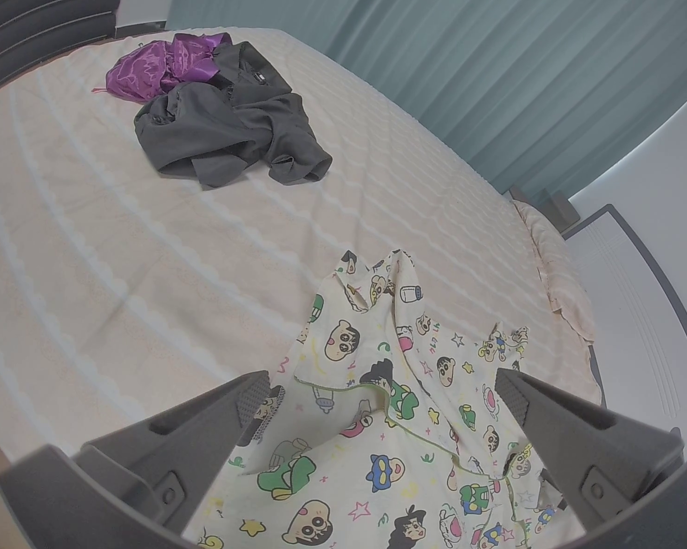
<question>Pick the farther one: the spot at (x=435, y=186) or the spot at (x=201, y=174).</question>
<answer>The spot at (x=435, y=186).</answer>
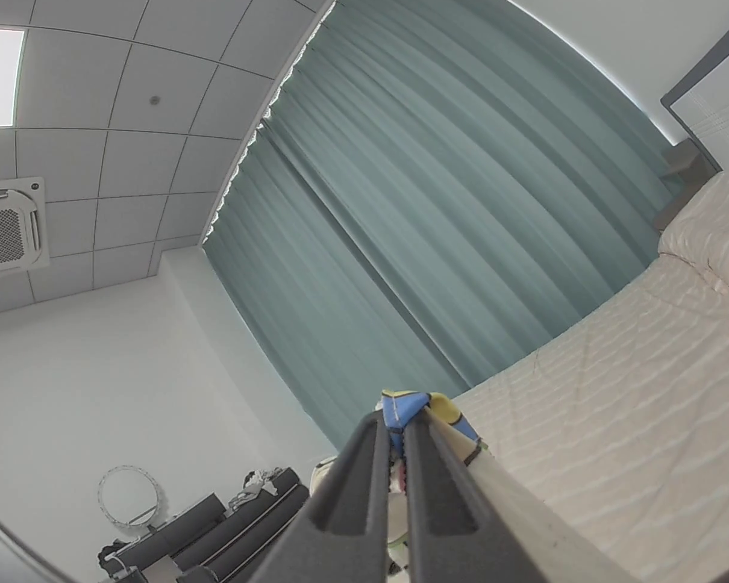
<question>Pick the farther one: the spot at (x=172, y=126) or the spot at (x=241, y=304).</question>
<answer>The spot at (x=241, y=304).</answer>
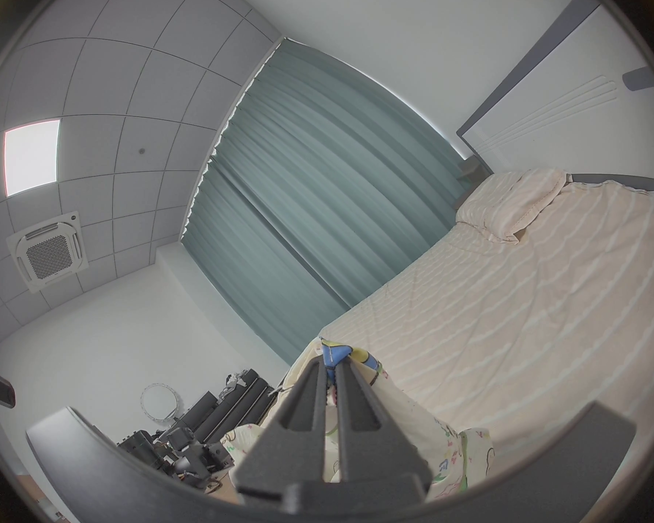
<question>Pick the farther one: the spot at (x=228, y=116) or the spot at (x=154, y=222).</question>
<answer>The spot at (x=154, y=222).</answer>
